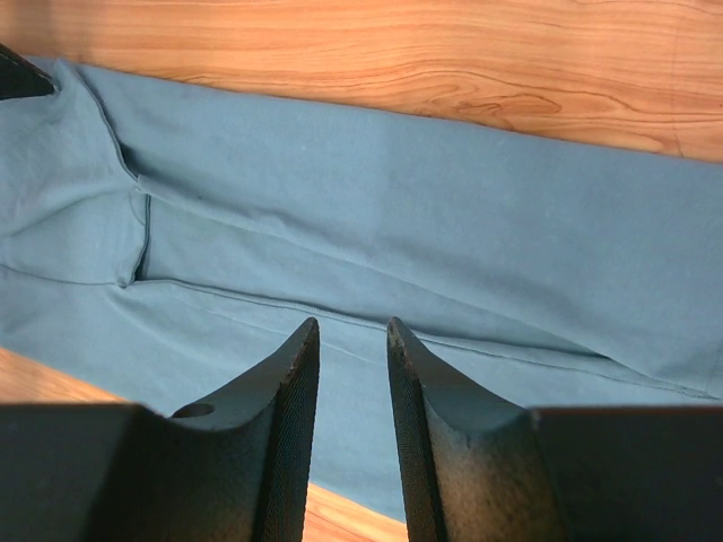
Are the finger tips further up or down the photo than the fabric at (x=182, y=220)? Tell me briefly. The finger tips are further down in the photo.
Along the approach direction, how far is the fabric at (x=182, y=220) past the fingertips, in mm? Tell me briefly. Around 164 mm forward.
